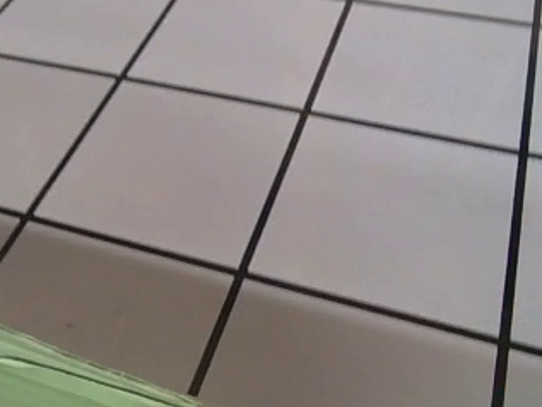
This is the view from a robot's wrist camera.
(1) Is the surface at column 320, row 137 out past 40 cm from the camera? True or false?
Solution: False
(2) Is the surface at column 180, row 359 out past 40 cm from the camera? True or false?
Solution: False
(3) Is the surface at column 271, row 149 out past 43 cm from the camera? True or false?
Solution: False
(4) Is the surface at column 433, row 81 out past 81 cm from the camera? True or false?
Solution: False
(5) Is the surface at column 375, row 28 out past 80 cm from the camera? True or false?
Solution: False
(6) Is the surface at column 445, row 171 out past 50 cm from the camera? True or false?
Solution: False
